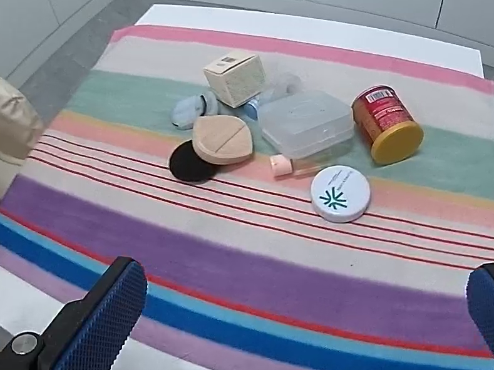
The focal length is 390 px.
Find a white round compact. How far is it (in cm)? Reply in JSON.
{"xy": [339, 191], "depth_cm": 35.8}
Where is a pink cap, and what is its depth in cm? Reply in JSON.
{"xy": [279, 163], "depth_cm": 37.0}
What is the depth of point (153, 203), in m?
0.365
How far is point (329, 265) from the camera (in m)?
0.329
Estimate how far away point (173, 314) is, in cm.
29.8
